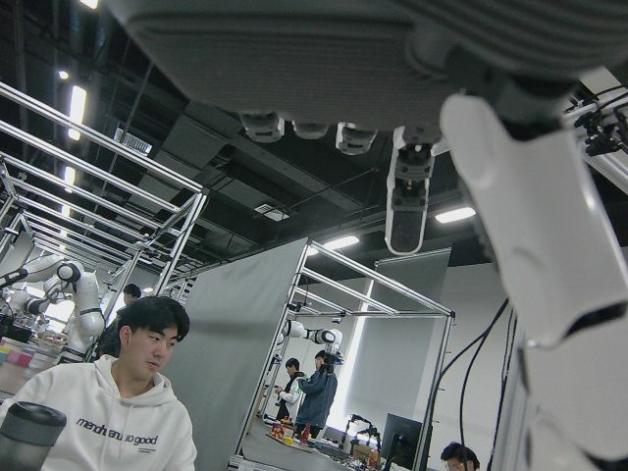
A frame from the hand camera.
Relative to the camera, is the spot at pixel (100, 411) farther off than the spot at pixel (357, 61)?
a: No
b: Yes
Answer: b
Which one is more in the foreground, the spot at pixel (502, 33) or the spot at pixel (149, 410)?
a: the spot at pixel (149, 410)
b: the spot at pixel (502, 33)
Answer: b
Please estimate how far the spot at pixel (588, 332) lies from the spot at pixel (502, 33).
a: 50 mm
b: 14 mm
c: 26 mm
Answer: a
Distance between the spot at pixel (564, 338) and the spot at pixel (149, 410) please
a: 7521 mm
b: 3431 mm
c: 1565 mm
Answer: c
